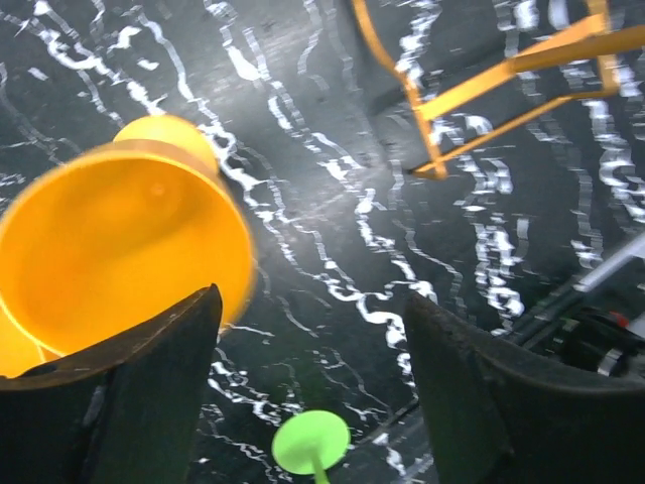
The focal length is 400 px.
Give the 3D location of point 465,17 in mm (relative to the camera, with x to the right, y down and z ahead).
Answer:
(114, -173, 297)

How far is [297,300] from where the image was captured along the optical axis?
1.106ft

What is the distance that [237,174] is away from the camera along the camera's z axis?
297 millimetres

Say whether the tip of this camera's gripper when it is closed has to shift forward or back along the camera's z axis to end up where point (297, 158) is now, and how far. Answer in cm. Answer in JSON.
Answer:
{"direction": "forward", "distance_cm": 15.4}

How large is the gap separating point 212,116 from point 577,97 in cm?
30.4

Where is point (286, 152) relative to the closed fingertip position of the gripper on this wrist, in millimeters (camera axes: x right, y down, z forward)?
(-20, -89, 151)

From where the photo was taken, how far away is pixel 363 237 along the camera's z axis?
333mm

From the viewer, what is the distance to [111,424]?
0.072 meters

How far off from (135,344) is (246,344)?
10.18 inches

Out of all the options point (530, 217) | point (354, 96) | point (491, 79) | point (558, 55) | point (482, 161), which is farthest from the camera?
point (530, 217)

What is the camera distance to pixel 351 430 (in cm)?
38.9

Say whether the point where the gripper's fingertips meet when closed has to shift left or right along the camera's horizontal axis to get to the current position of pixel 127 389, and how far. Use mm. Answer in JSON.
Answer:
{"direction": "left", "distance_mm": 35}

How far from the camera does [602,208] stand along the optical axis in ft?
1.228

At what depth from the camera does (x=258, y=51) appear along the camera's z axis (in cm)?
27.6

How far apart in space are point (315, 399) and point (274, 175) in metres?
0.212

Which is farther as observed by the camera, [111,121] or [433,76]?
[433,76]

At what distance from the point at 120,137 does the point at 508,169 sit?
311mm

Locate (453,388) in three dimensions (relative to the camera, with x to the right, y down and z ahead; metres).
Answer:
(0.033, 0.035, 0.095)

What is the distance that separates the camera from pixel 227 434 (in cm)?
36.1

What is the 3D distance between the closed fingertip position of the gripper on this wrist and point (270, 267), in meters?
0.178

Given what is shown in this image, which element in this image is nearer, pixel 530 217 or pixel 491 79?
pixel 491 79

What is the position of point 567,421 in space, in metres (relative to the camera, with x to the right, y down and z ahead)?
(0.034, 0.024, 0.052)

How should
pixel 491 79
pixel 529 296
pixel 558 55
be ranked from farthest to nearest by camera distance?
1. pixel 529 296
2. pixel 491 79
3. pixel 558 55

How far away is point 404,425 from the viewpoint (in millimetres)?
403

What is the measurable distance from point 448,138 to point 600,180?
0.539 feet

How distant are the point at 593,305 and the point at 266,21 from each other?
1.337ft

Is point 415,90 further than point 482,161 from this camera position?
No
